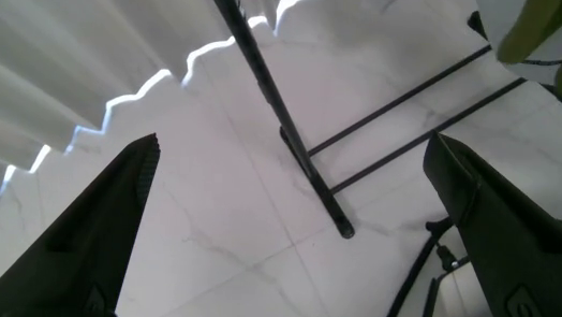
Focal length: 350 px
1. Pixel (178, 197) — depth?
The camera is 1.188m from pixel (178, 197).
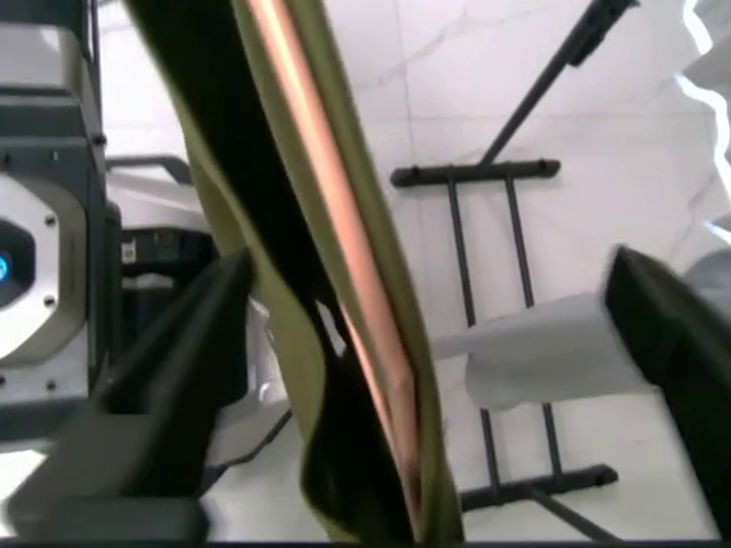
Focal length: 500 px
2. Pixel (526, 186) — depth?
The camera is 1.184m from pixel (526, 186).
